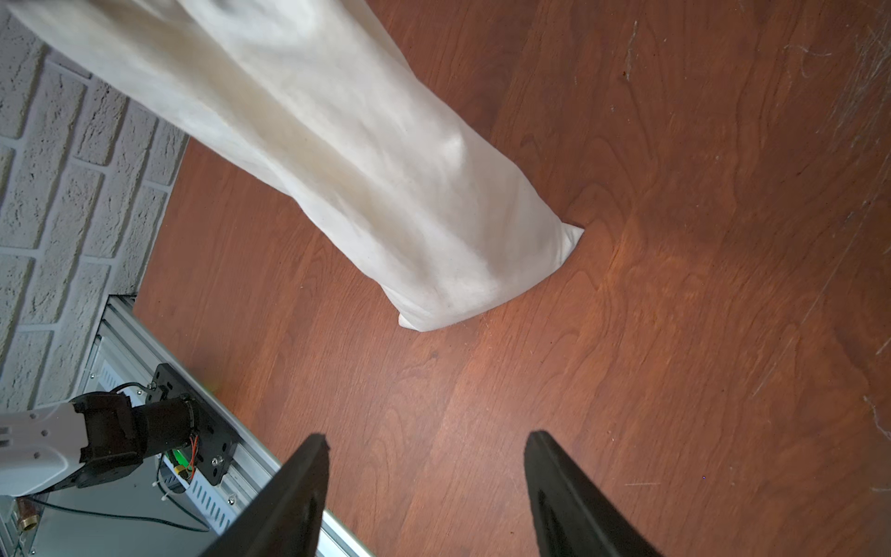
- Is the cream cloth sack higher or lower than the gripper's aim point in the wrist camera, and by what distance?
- 94 millimetres up relative to the gripper axis.
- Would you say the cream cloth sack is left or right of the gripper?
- Confirmed: left.
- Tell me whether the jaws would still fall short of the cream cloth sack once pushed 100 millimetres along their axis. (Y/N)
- N.
